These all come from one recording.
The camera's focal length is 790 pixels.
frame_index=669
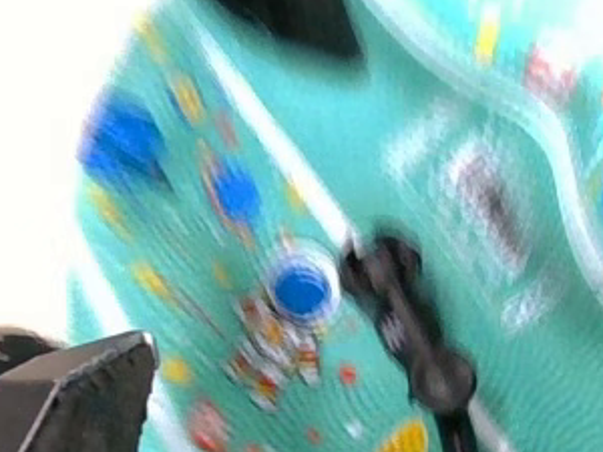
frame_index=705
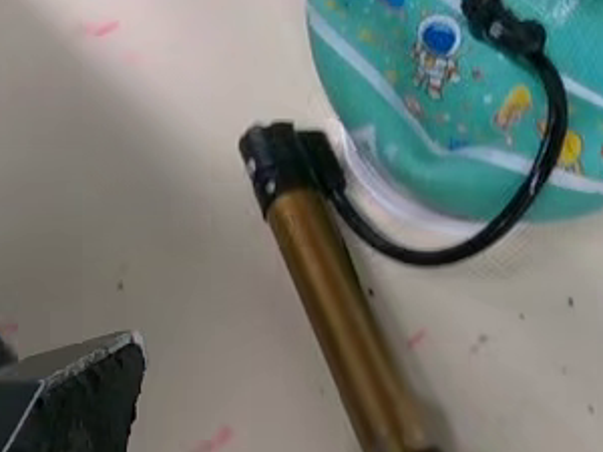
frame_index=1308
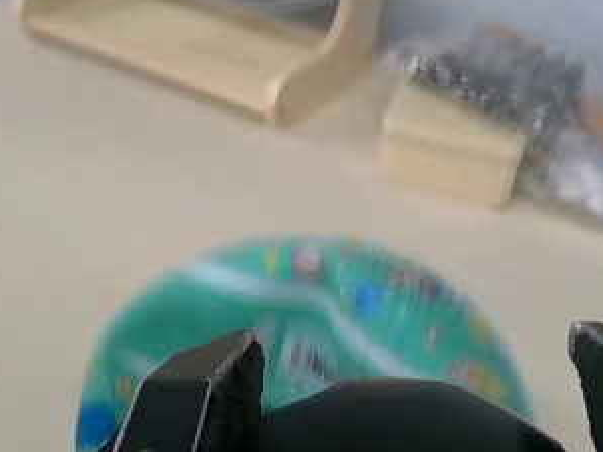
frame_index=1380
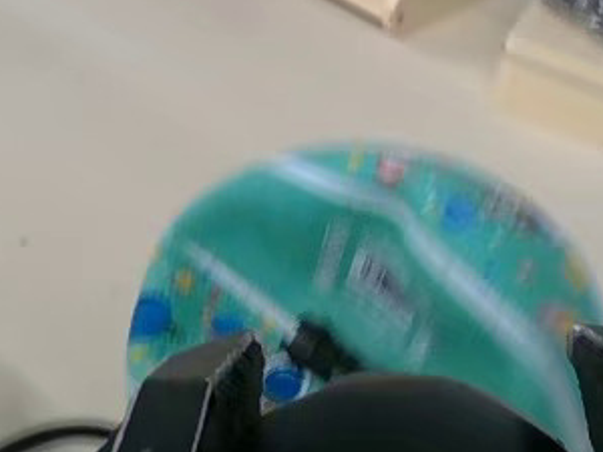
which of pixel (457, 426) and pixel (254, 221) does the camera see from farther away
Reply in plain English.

My answer is pixel (254, 221).

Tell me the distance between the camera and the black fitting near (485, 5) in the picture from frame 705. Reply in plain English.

About 12.5 inches from the camera.

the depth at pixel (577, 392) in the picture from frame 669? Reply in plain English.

It's 6.0 inches away.

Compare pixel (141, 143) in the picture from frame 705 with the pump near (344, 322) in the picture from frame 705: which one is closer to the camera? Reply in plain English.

The pump near (344, 322) in the picture from frame 705, it seems.

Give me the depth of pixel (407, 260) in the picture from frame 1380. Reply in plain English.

Maybe 9.8 inches.

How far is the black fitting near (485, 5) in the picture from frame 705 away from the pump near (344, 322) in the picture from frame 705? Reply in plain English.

About 5.5 inches apart.

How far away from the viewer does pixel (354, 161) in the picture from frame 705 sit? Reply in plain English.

Approximately 14.6 inches.

